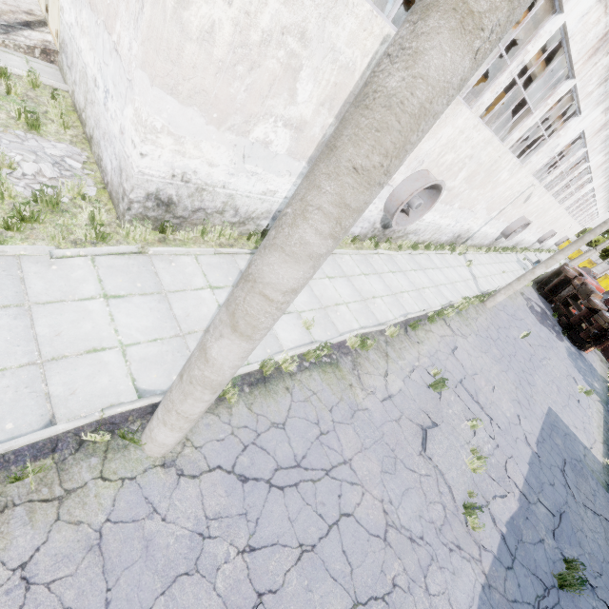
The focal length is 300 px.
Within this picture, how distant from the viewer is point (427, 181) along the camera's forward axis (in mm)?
10133

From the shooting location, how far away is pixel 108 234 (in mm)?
5793

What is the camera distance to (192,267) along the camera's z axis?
677 cm

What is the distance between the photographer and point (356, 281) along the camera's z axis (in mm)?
10328

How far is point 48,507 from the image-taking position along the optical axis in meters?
3.44

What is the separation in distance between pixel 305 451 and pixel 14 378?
4.46 m

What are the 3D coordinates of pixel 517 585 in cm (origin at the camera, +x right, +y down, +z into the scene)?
(437, 578, 626)

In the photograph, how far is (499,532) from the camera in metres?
6.88

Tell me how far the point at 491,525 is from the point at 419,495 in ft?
7.06

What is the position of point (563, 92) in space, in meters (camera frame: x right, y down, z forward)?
(9.33, -7.62, 10.96)

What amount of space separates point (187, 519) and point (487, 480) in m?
7.35

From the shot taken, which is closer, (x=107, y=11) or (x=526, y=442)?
(x=107, y=11)

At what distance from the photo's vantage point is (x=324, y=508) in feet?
16.7

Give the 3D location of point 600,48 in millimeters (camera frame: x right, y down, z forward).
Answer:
(9544, -8257, 9805)

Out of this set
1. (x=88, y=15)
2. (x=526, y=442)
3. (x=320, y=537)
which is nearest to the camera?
(x=320, y=537)

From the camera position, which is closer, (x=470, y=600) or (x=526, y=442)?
(x=470, y=600)

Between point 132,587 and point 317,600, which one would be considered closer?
point 132,587

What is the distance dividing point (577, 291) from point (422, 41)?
30174 millimetres

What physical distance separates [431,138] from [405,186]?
155 cm

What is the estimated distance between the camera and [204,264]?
7.02m

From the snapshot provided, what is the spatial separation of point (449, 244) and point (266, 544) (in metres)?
19.4

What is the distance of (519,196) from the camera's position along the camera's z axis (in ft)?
60.9

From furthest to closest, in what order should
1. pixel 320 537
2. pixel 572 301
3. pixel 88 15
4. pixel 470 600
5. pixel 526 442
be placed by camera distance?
pixel 572 301
pixel 526 442
pixel 88 15
pixel 470 600
pixel 320 537
